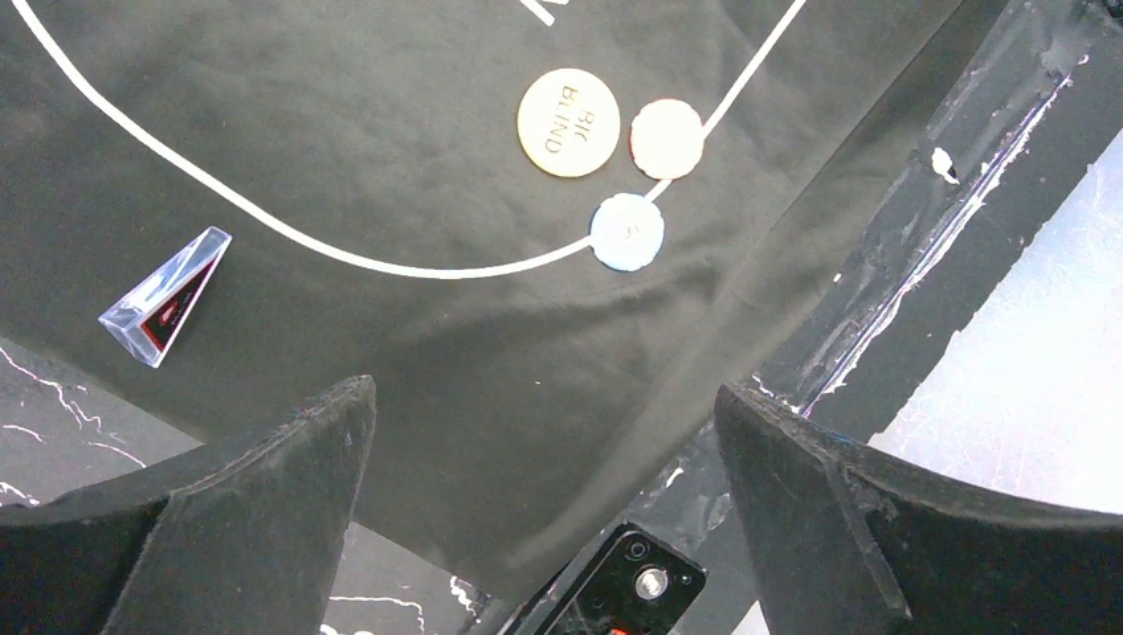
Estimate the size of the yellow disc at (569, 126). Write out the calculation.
Real size ≈ 5.1 cm
Endpoints: (569, 69), (569, 176)
Apparent size = 176 − 69 = 107 px
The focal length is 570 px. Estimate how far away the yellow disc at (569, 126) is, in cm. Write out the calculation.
Depth = focal length × real size ÷ apparent size = 570 × 5.1 ÷ 107 = 27.2 cm
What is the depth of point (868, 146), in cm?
31.7
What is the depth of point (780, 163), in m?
0.31
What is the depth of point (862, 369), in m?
0.35
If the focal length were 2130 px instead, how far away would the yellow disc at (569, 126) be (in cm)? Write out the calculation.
Depth = focal length × real size ÷ apparent size = 2130 × 5.1 ÷ 107 = 101.5 cm
